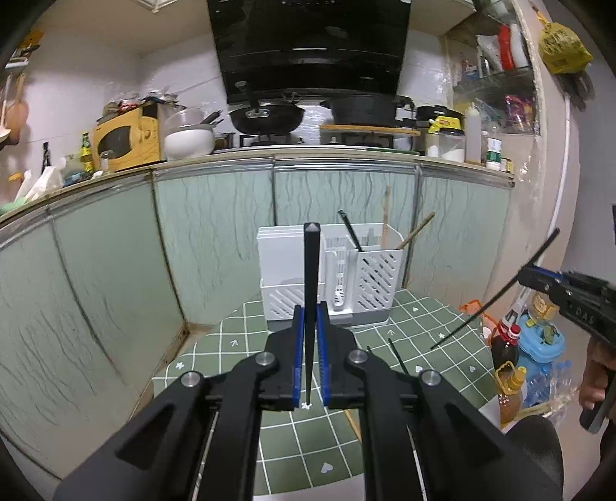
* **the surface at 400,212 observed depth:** 0.708m
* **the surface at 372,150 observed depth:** 0.695m
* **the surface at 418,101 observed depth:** 1.004m
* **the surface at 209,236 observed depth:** 0.769m
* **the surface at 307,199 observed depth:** 0.708m
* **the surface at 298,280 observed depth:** 0.389m
